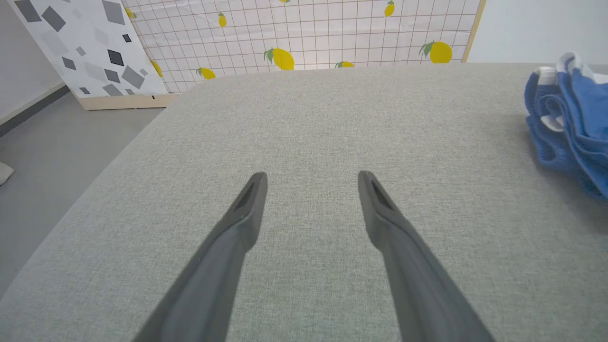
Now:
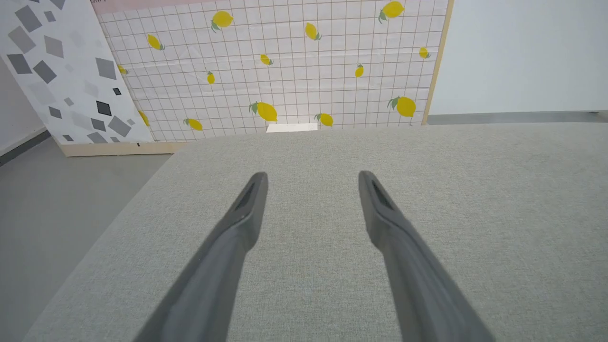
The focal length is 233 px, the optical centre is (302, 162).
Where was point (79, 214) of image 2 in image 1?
[99, 165]
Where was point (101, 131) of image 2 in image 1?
[115, 83]
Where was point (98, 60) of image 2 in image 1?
[104, 3]
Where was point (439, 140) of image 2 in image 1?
[487, 75]
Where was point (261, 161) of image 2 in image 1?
[274, 96]
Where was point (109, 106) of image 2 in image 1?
[120, 55]
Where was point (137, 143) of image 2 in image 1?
[152, 96]
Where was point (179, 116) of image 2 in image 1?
[192, 65]
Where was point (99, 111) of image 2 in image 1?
[112, 61]
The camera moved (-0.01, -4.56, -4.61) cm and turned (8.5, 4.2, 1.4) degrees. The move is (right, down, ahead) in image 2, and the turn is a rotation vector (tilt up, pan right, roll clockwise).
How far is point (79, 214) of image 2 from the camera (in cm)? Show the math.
In image 1: (99, 165)
Lens distortion: too large to triangulate
Depth ≈ 88.7 cm
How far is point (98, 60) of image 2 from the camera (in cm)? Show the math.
In image 1: (104, 3)
Lens distortion: too large to triangulate
Depth ≈ 90.4 cm
